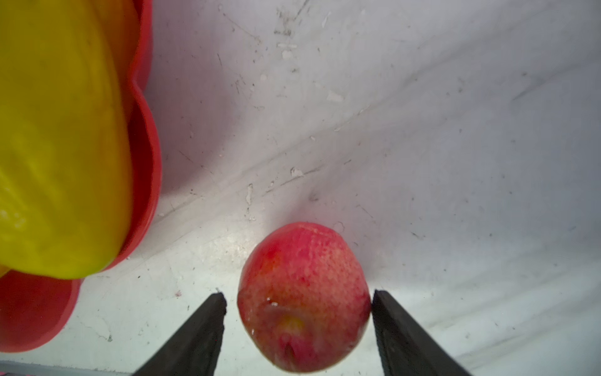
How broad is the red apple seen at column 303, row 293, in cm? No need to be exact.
5
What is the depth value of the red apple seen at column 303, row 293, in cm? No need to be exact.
8
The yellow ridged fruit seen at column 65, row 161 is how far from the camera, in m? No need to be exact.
0.07
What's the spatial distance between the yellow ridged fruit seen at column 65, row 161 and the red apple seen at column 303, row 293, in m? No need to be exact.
0.09
